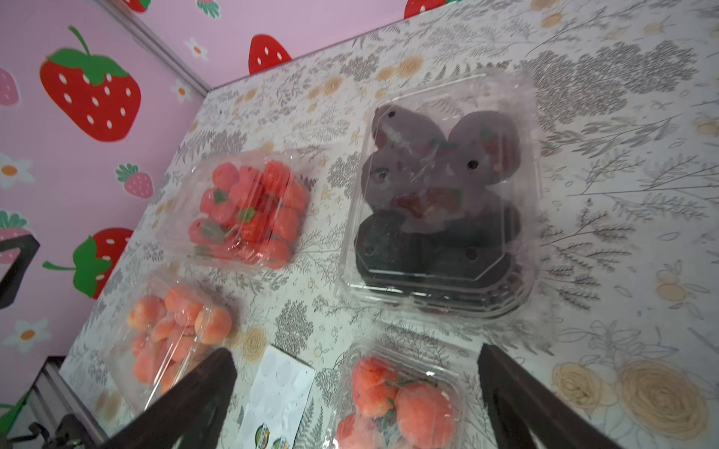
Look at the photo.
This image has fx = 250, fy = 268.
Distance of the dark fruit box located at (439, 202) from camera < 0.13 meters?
no

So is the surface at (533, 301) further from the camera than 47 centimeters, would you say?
no

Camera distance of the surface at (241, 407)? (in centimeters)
29.3

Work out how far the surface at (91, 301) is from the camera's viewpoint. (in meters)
0.607

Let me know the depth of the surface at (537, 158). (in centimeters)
25.2

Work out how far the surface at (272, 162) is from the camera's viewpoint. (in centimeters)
34.1

